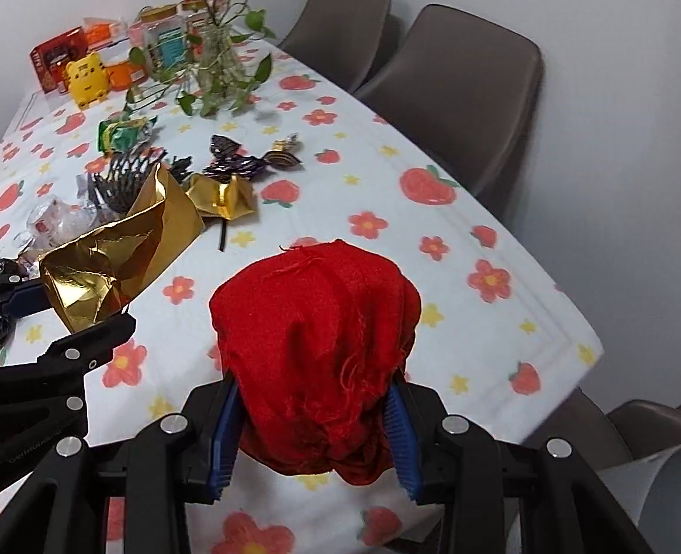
[INFO] sensor-to-point 442,106 distance: 34.0 in
[INFO] point 207,474 distance from lens: 2.6 in
[INFO] closest between point 448,331 and point 108,113: point 448,331
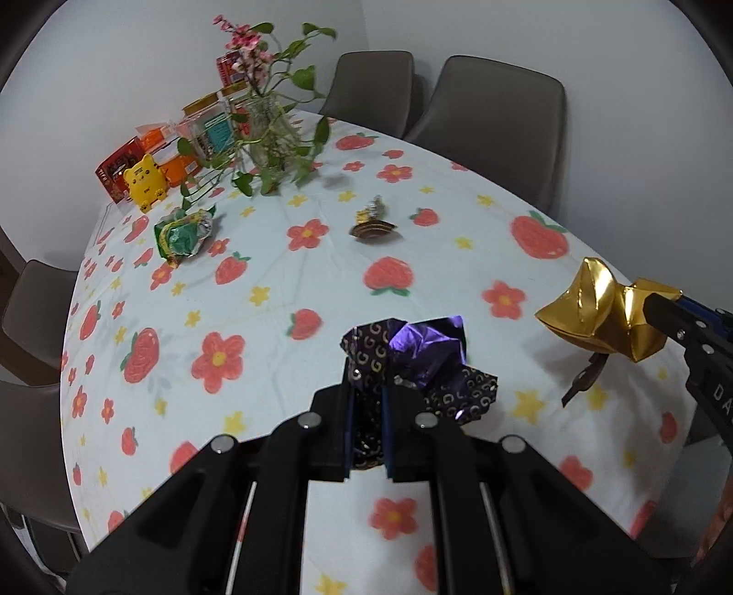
[INFO] sensor-to-point 160,186 distance: 19.8 in
[INFO] point 539,291 distance from lens: 9.6 in
[INFO] closest between point 237,77 and point 507,315: point 507,315
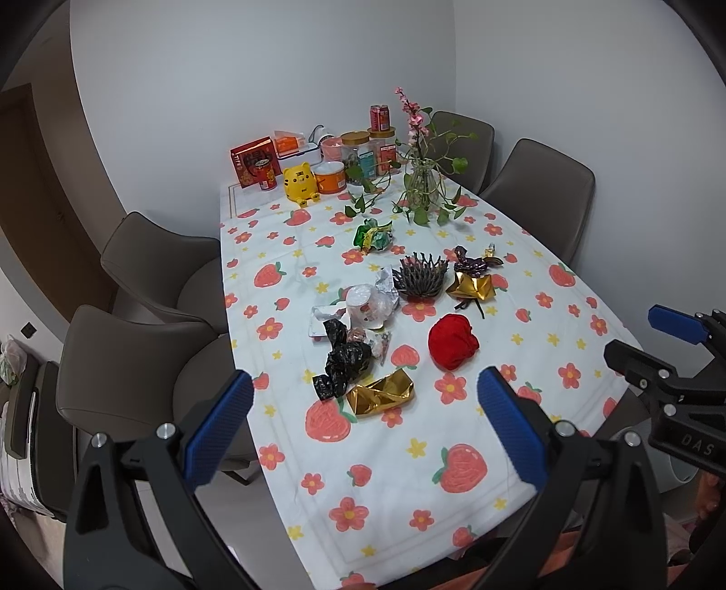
[INFO] sensor-to-point 344,327 distance: 18.5 in
[INFO] point 353,529 distance from lens: 11.4 in
[INFO] closest between point 499,80 and point 439,142: point 499,80
